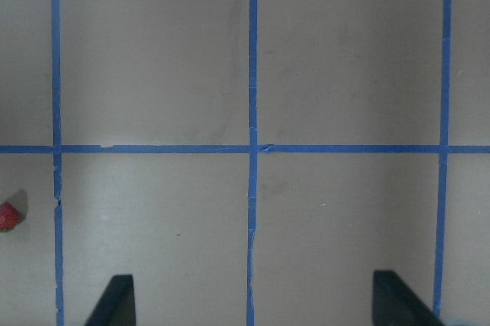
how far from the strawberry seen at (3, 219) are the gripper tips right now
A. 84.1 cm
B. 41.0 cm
B
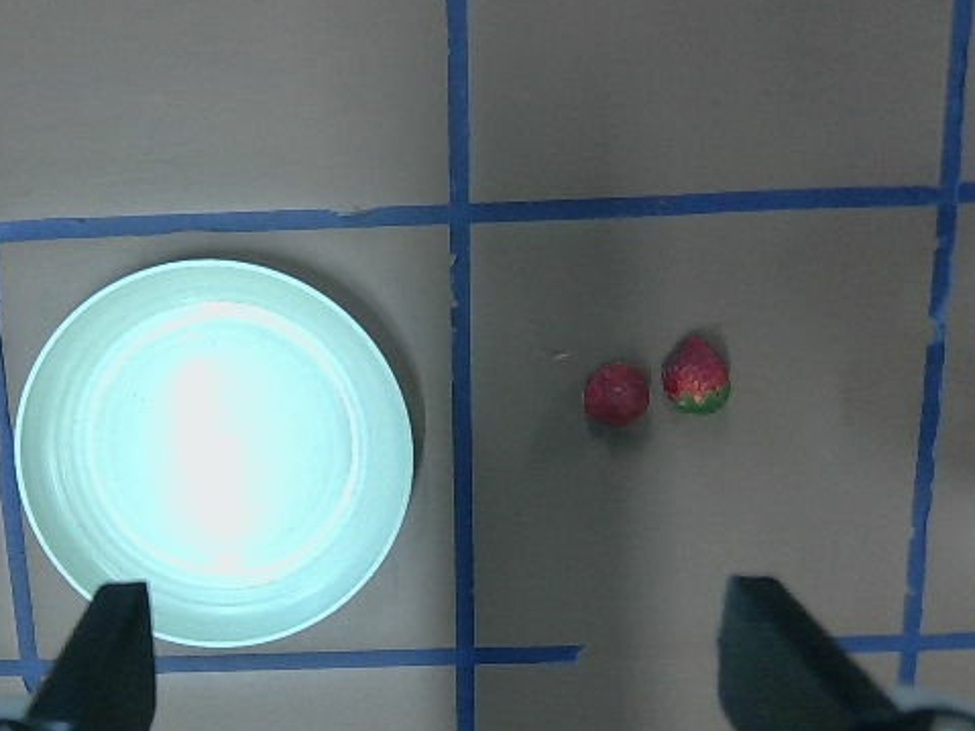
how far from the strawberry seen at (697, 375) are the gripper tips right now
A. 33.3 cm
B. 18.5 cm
A
